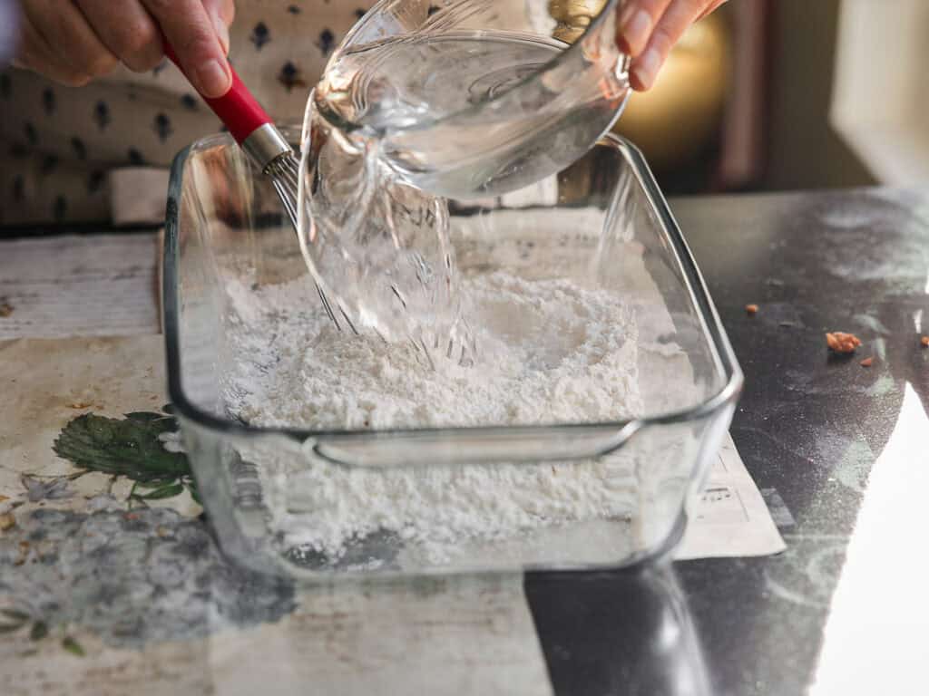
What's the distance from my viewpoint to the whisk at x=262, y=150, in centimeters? 63.9 cm
